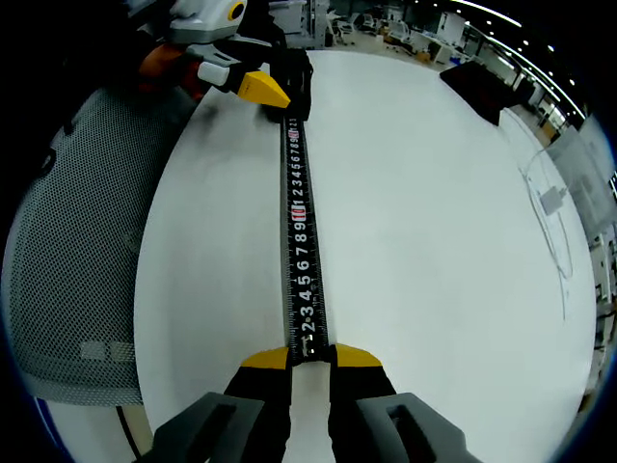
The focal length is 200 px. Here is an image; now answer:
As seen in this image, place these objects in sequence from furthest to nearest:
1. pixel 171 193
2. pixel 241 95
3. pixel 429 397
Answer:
1. pixel 171 193
2. pixel 241 95
3. pixel 429 397

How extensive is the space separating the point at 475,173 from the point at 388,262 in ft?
0.645

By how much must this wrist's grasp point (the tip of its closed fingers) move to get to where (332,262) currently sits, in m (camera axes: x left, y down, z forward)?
(-0.011, -0.049, 0.021)

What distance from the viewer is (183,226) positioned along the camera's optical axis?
15.8 centimetres

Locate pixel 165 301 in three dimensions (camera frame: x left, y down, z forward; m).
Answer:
(0.119, 0.046, 0.133)

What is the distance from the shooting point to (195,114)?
0.759 ft

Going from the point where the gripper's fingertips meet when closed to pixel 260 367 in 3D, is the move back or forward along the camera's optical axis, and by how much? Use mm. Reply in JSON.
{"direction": "back", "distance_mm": 47}

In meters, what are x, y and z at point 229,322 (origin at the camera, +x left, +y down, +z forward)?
(0.057, 0.055, 0.130)

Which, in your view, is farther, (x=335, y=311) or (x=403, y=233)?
(x=403, y=233)

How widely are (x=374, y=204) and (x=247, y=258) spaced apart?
0.113 meters

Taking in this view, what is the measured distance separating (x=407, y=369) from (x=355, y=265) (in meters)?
0.090

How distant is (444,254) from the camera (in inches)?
5.92

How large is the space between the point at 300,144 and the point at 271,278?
12.1 centimetres

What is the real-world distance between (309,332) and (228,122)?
257 millimetres

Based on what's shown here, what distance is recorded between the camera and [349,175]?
17.7 cm

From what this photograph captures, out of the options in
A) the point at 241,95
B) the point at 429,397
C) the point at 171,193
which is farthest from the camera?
the point at 171,193

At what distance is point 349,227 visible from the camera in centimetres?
15.8

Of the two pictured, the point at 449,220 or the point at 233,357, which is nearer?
the point at 233,357

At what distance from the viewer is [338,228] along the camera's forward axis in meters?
0.157

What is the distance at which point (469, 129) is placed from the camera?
233mm

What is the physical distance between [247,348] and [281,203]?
0.375 ft

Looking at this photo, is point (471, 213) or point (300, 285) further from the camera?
point (471, 213)

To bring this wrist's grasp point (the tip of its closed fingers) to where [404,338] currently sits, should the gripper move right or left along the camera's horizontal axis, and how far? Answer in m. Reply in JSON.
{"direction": "right", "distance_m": 0.064}

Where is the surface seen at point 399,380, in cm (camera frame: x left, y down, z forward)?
(-6.5, 9.8, 11.5)

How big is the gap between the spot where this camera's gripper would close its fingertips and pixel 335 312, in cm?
2.2

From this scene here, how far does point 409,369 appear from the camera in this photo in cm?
11.7

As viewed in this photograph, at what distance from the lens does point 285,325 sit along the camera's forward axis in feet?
0.428
